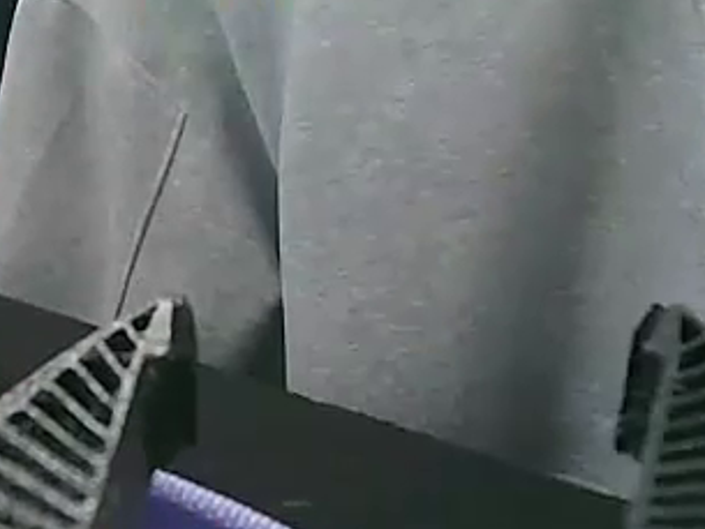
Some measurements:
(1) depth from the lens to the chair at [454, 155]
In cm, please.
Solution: 53.9 cm
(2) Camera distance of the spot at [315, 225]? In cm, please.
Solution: 57.7 cm
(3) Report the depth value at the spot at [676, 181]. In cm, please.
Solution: 51.0 cm
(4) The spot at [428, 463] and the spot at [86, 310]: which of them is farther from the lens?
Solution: the spot at [86, 310]
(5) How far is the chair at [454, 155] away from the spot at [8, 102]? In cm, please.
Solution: 30.1 cm
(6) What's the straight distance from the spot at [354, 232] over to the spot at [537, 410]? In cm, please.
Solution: 13.4 cm
